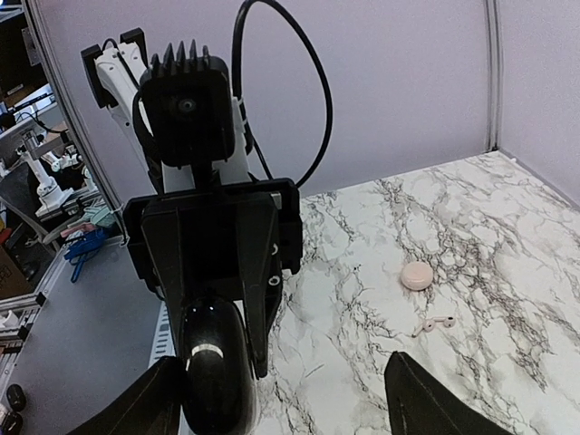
### So how far away from us is the point at (101, 105) in this picture, in m? Answer in a sentence.
The range from the camera to the point at (101, 105) is 0.398 m.

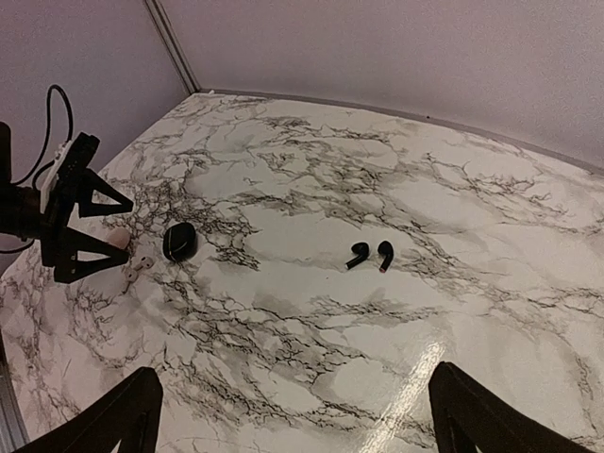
### So how far away from us is the point at (136, 268) in this picture, in m? Answer in a sentence.
The range from the camera to the point at (136, 268) is 0.408 m.

